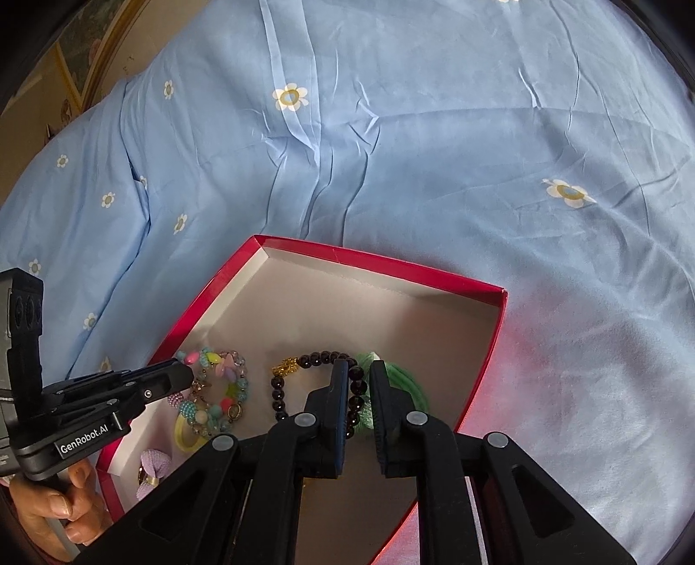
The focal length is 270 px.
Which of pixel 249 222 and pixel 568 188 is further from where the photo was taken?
pixel 249 222

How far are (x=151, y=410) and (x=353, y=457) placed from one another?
7.11 inches

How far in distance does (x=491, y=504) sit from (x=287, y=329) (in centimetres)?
15.6

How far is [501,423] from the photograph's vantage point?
0.099 m

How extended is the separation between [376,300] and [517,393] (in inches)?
3.91

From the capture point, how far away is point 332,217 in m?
0.235

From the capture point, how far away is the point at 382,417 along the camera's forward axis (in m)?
0.081

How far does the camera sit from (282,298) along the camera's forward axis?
0.197 m

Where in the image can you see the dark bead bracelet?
[278,391]

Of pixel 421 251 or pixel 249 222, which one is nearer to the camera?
pixel 421 251

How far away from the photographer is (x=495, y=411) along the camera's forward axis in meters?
0.103

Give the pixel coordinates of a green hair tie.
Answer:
(404, 383)

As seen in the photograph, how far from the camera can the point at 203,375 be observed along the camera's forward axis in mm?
174

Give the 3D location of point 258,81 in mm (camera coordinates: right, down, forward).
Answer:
(-127, -293, 259)

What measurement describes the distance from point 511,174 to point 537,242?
0.085 m

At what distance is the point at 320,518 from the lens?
9.7 centimetres

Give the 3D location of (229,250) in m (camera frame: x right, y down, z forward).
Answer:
(-0.150, -0.056, 0.301)

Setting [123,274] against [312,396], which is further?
[123,274]

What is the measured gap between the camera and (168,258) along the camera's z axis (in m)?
0.375
